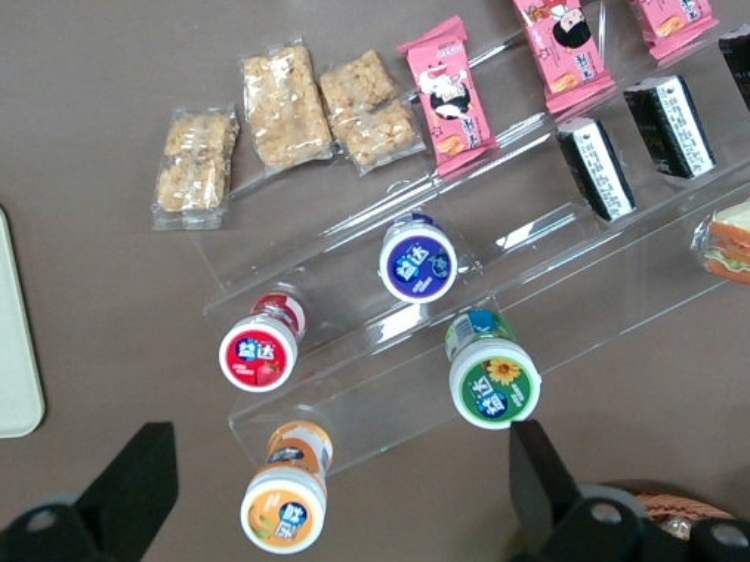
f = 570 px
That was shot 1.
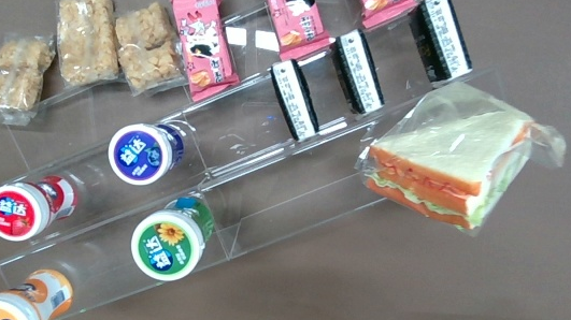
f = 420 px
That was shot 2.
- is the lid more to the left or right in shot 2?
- left
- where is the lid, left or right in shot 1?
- right
